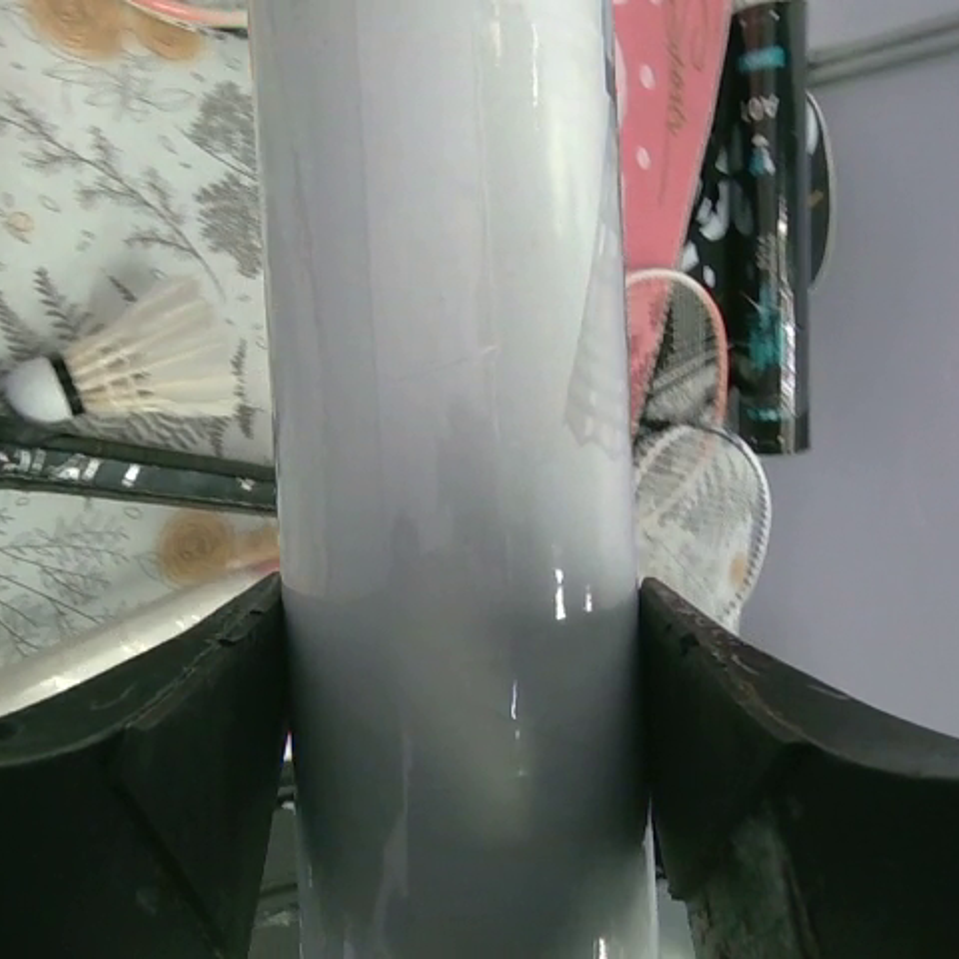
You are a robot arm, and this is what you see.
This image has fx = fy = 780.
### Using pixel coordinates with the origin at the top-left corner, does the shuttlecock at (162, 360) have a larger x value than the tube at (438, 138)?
no

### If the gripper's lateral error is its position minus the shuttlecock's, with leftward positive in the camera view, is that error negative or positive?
negative

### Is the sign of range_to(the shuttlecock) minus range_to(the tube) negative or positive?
positive

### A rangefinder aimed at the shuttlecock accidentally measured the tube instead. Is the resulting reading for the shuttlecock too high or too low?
too low

